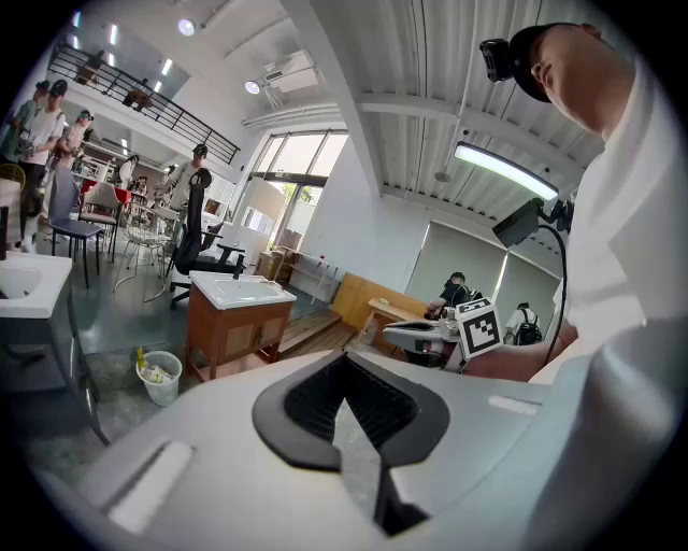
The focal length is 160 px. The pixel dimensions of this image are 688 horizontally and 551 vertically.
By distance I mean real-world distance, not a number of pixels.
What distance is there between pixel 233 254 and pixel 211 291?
12.692 ft

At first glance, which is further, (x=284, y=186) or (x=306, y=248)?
(x=284, y=186)

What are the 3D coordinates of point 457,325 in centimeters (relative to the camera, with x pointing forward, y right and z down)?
(22.0, 18.1, 8.2)

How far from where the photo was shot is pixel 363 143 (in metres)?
1.772

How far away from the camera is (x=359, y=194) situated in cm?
331.8

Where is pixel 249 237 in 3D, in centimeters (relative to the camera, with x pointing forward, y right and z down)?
(341.3, -217.1, -84.8)

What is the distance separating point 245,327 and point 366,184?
11.523 feet

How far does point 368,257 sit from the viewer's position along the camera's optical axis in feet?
10.515

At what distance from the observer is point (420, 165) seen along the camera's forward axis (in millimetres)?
2089

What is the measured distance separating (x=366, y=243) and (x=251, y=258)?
2.773 meters

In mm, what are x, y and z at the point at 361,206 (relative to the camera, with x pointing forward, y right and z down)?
(3293, 389, -1446)

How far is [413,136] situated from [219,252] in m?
4.217

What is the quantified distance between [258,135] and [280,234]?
14.690ft

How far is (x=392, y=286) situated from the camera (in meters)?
3.039

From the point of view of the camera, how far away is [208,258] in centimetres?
113.8

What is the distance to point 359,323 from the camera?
10.065 feet

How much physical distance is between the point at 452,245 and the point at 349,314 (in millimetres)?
2431

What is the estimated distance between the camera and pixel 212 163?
4001mm

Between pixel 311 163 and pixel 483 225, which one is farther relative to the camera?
pixel 311 163

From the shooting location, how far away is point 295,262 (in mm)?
3505

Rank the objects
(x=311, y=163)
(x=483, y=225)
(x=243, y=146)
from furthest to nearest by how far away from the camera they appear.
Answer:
1. (x=243, y=146)
2. (x=311, y=163)
3. (x=483, y=225)

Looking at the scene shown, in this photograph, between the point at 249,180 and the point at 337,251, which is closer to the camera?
the point at 337,251

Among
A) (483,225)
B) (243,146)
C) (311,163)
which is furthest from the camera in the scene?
(243,146)
